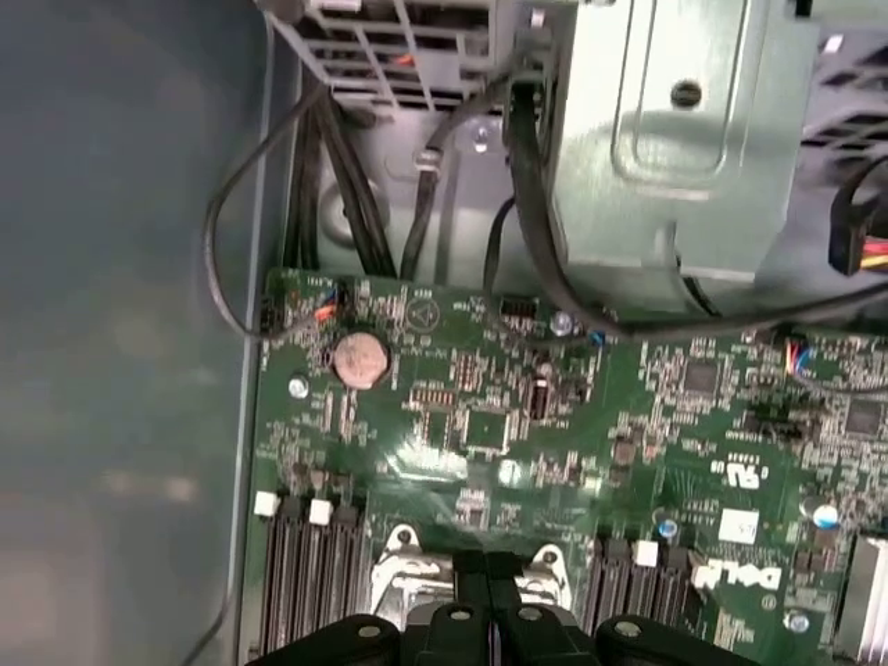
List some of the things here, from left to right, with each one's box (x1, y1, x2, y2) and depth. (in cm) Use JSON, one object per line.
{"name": "green circuit board", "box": [253, 271, 888, 665], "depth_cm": 20.6}
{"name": "black memory slot", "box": [259, 515, 284, 655], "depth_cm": 21.0}
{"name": "black memory slot", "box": [275, 518, 302, 648], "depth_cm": 21.5}
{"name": "black cable", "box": [319, 94, 397, 278], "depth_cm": 20.2}
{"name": "black memory slot", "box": [343, 508, 370, 616], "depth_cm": 21.2}
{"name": "black cable", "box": [400, 78, 509, 280], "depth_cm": 17.6}
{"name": "black cable", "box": [483, 197, 591, 351], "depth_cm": 21.4}
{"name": "black cable", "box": [506, 87, 888, 340], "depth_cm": 12.3}
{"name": "black memory slot", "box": [581, 540, 604, 634], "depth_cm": 20.5}
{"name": "black memory slot", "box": [594, 538, 631, 629], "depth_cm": 19.4}
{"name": "black memory slot", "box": [626, 565, 658, 617], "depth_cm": 20.1}
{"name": "black cable", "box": [681, 276, 722, 318], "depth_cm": 19.7}
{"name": "black cable", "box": [789, 372, 888, 397], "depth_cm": 17.9}

